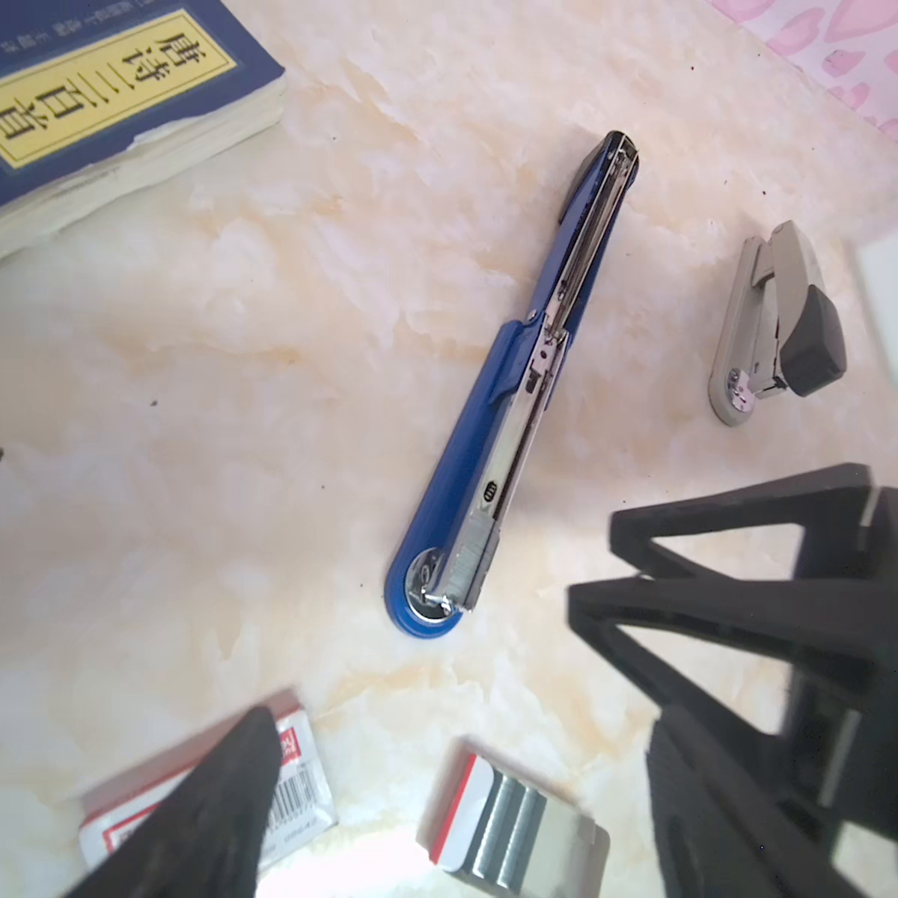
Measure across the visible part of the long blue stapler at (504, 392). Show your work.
True size: about 27.5 cm
Edge pixels: (413, 637), (597, 145)
Size in pixels = sqrt((597 - 413)^2 + (637 - 145)^2) = 525 px
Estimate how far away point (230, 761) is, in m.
0.08
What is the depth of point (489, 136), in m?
0.29
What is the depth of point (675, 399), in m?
0.32
